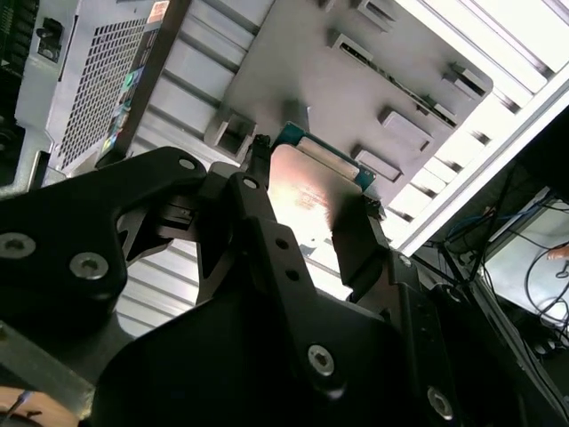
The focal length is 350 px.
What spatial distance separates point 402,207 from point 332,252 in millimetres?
103

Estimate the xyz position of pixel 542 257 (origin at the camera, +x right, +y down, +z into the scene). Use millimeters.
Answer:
(1012, 178, 1359)

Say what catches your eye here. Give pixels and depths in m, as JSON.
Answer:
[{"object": "cpu", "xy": [311, 182], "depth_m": 0.148}, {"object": "grey holder plate", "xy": [329, 80], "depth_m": 0.338}]

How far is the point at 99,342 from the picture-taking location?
62 millimetres

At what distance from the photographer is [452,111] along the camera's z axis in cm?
35.1

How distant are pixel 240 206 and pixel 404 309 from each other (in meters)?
0.05

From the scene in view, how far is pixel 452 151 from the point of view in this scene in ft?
1.25

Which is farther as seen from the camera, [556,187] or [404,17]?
[556,187]

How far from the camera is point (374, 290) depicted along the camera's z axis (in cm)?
11.5

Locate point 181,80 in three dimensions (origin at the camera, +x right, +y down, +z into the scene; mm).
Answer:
(-100, -130, 347)

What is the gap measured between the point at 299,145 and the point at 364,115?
9.49 inches

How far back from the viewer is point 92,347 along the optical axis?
61 mm

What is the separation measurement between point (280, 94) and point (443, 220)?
9.83 inches

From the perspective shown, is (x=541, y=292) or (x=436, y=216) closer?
(x=436, y=216)

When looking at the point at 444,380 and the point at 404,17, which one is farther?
the point at 404,17

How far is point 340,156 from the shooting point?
14.2 centimetres

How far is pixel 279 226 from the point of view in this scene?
3.64 inches

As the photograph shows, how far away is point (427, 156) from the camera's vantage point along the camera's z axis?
1.238 feet
